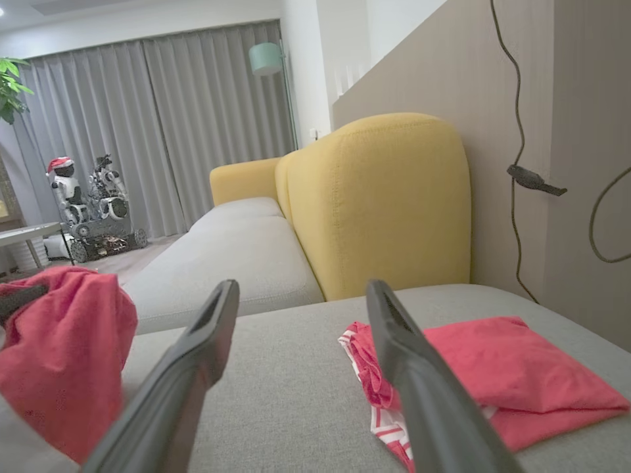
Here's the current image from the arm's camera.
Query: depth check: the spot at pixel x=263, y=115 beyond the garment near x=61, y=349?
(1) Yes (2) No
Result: 1
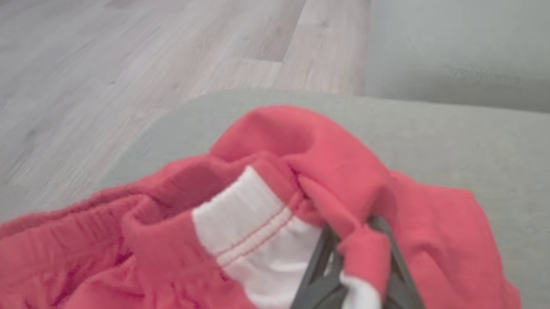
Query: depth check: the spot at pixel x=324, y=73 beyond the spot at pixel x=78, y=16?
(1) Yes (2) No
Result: 2
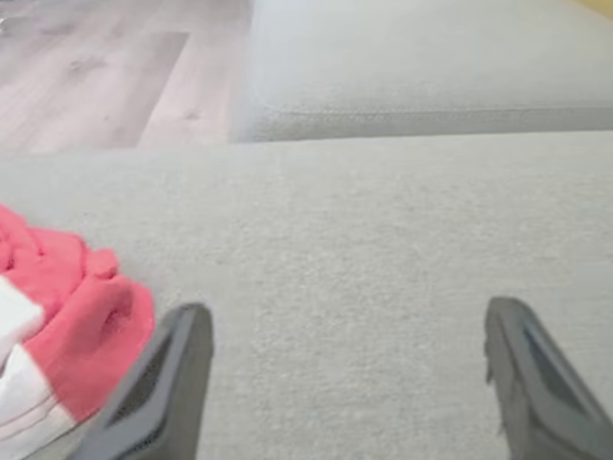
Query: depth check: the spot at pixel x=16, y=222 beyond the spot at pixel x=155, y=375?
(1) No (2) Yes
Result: 2
